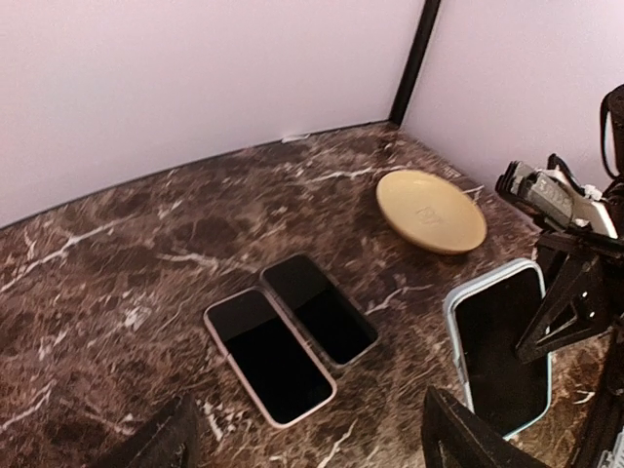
> In the approach direction, what's the distance between the fingertips and the phone located at (287, 380)? Report lengths in millimetres.
157 millimetres
> Horizontal alignment with the phone located at (287, 380) requires moving which way, left or right?
left
